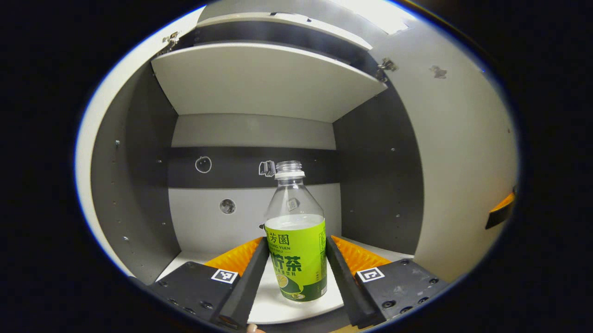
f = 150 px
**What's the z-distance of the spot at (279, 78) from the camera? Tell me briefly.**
The spot at (279, 78) lies at roughly 9.6 inches from the camera.

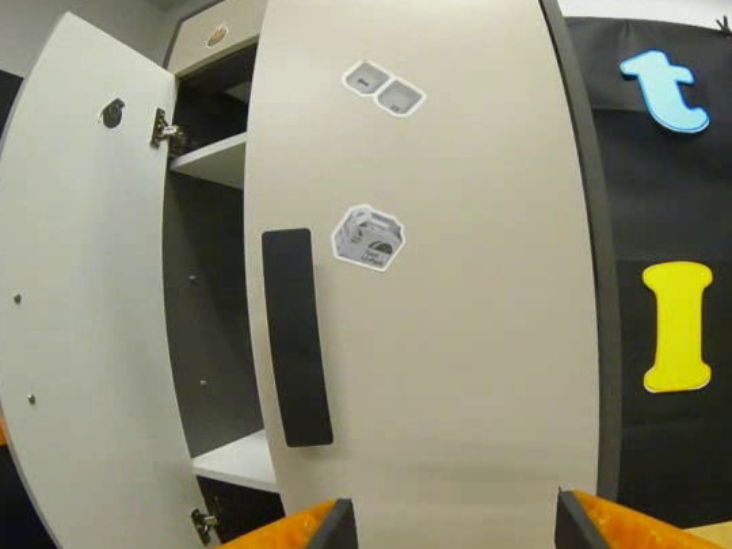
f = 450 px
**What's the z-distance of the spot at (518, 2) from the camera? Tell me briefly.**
The spot at (518, 2) lies at roughly 12.6 inches from the camera.

